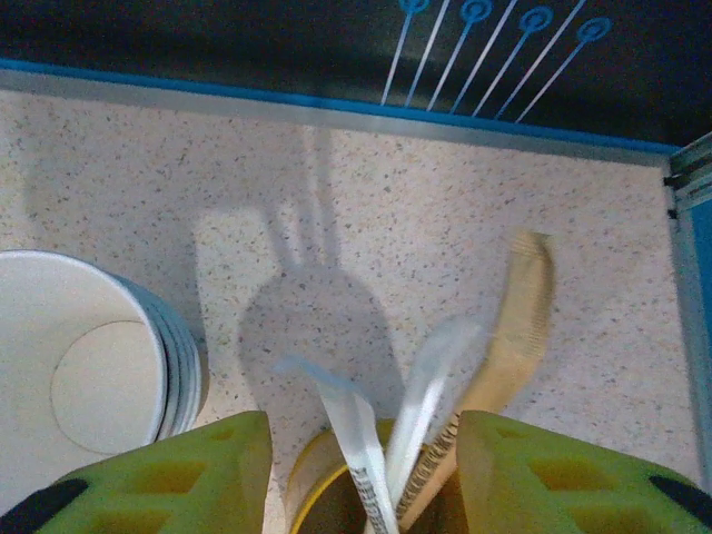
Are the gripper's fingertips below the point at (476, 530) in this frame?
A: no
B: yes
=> A: no
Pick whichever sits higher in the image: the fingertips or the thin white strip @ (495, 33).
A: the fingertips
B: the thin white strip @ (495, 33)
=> B: the thin white strip @ (495, 33)
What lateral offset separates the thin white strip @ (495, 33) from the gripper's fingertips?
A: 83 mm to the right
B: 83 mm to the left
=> A: 83 mm to the right
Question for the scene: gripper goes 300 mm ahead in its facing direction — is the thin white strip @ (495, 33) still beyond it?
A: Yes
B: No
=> B: No
